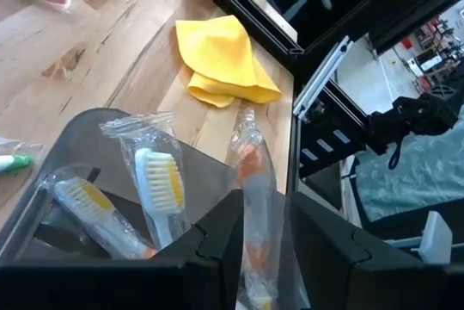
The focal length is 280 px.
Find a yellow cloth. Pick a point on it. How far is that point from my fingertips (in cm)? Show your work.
Where the fingertips would meet: pixel (265, 206), depth: about 11.0 cm
Yellow cloth: pixel (229, 77), depth: about 34.3 cm
Forward = object depth - fingertip depth = 34.3 - 11.0 = 23.3 cm
Right of the fingertips: about -2.2 cm
Down from the fingertips: about -11.8 cm
Distance = sqrt(forward^2 + right^2 + down^2) = sqrt(23.3^2 + (-2.2)^2 + (-11.8)^2) = 26.2 cm
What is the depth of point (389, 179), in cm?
210.7
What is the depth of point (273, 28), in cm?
52.2
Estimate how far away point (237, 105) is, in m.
0.365
